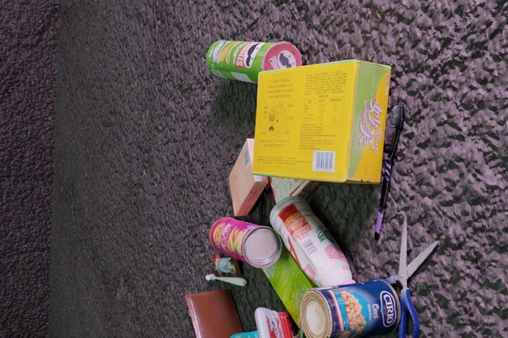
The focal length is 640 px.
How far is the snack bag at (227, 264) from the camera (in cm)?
129.9
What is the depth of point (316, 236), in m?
0.928
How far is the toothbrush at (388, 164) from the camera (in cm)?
84.1
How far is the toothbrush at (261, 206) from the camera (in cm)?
115.6
